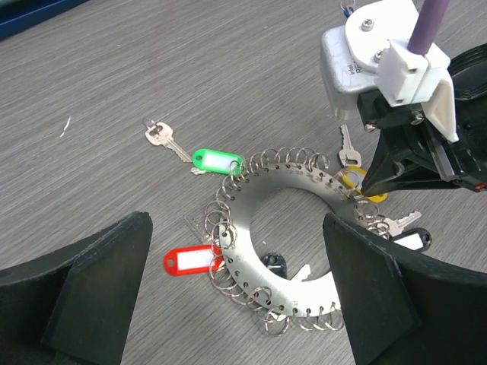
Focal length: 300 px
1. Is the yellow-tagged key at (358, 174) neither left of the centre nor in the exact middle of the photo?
Yes
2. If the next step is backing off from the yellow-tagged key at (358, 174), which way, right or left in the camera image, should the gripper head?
Left
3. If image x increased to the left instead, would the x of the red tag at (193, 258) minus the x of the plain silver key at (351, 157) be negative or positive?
Positive
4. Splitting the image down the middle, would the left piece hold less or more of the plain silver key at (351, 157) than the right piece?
Less
